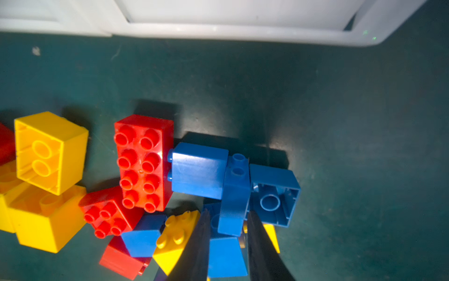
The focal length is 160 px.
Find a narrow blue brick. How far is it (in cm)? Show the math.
Location: (237, 184)
Edges: (222, 193), (249, 196)
Apparent size = √((249 - 222)² + (196 - 193)²) = 27 px
Actual size ≈ 1.7 cm
Depth = focal length × actual size / apparent size = 160 × 1.7 / 27 = 10.1 cm
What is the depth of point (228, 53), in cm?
10.0
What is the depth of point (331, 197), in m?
0.129
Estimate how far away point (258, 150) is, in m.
0.120
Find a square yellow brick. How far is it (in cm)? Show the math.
Location: (50, 139)
Edges: (43, 189), (53, 113)
Apparent size = √((53 - 43)² + (189 - 113)²) = 77 px
Actual size ≈ 5.4 cm
Depth = focal length × actual size / apparent size = 160 × 5.4 / 77 = 11.2 cm
